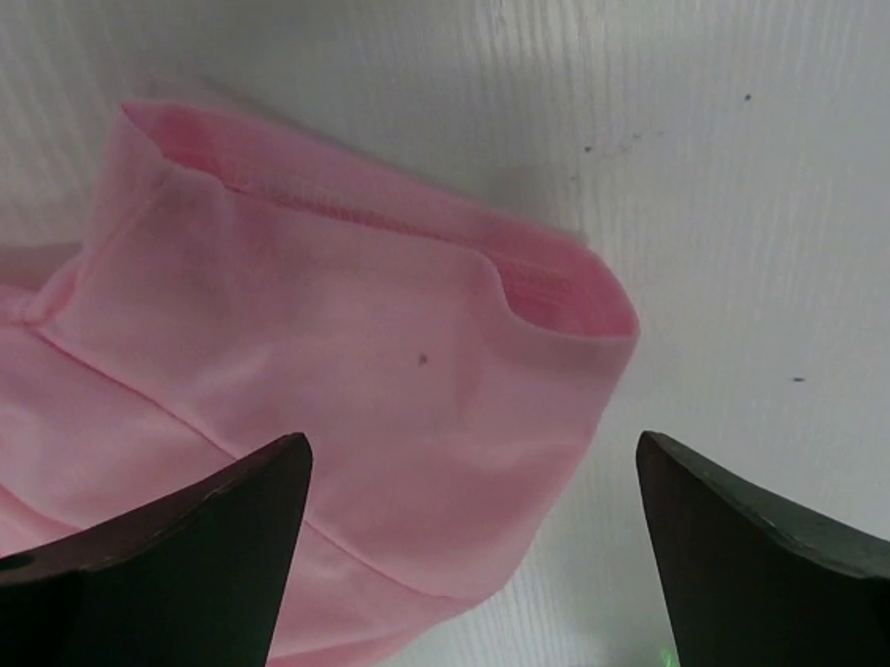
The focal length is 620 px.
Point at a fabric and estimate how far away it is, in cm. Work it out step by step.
Position in the image: (265, 286)
Opposite edges: (35, 291), (536, 524)
Size in the image = √((536 - 35)² + (524 - 291)²) = 553 px
True size ≈ 16.0 cm
Depth = focal length × true size / size in the image = 620 × 16.0 / 553 = 17.9 cm
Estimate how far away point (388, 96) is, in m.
0.146
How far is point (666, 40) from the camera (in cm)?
14.5
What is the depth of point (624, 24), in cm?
14.2
